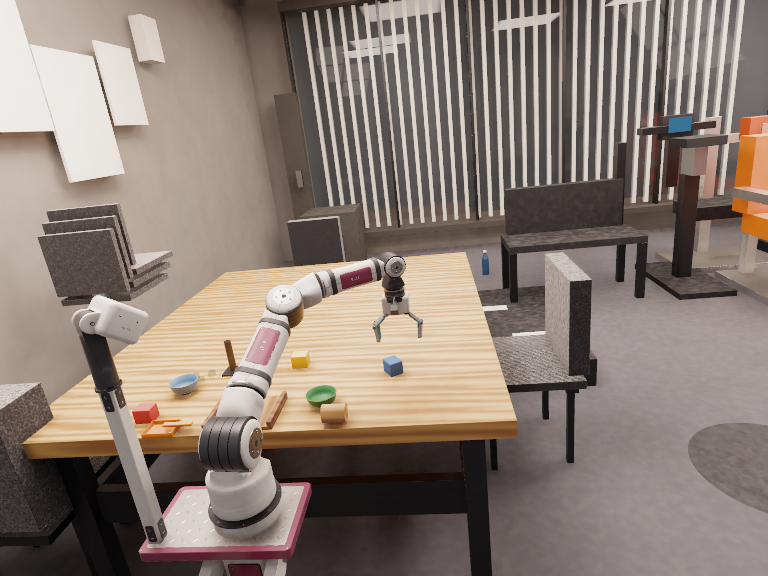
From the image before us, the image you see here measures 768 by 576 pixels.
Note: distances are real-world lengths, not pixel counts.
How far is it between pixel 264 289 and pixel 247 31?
4.358 m

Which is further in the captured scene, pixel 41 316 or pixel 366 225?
pixel 366 225

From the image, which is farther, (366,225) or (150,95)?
(366,225)

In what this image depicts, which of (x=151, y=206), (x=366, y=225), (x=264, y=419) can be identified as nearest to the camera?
(x=264, y=419)

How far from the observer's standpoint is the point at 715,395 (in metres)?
2.683

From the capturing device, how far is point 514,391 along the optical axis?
2.125 m

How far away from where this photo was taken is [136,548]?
6.888 ft

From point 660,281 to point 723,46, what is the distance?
3102mm

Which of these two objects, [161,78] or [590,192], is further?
[590,192]

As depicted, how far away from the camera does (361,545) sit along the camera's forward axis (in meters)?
1.982

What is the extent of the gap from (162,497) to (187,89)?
3.726 meters

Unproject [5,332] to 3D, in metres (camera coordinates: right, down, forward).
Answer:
(-1.811, 0.213, 2.323)

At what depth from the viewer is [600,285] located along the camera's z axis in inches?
176.36

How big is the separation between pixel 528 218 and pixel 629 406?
212.8 cm

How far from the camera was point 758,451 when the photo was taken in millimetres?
2239

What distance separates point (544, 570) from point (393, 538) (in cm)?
59.1

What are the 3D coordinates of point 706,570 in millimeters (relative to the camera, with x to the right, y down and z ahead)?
(1139, 997, 1714)

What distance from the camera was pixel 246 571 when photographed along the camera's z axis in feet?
3.636

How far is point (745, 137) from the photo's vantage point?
3.819 meters

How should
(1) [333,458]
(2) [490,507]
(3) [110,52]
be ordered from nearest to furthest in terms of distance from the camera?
1. (2) [490,507]
2. (1) [333,458]
3. (3) [110,52]

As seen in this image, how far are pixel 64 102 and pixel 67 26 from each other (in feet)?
1.900

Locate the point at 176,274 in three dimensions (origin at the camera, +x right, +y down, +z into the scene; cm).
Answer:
(-166.1, -10.8, 388.6)

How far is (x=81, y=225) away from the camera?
2.259 metres
